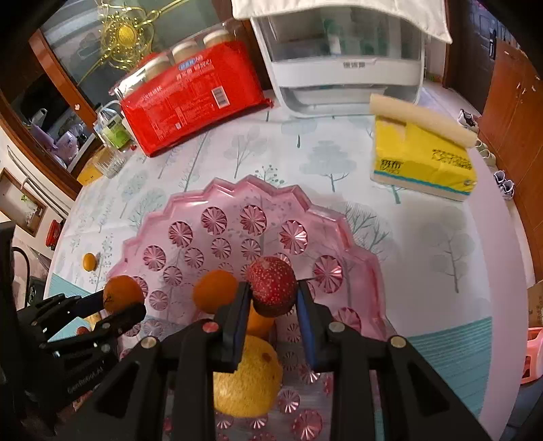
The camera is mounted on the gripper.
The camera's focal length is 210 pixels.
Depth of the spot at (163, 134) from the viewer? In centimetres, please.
Roughly 34.9 centimetres from the viewpoint.
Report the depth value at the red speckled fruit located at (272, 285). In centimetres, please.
Its depth is about 10.5 centimetres.
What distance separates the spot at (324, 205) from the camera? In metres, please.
0.231 metres from the camera.
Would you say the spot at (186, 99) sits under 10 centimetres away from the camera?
No.
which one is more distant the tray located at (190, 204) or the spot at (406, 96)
The spot at (406, 96) sits farther back.
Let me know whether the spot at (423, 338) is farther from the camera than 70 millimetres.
Yes.
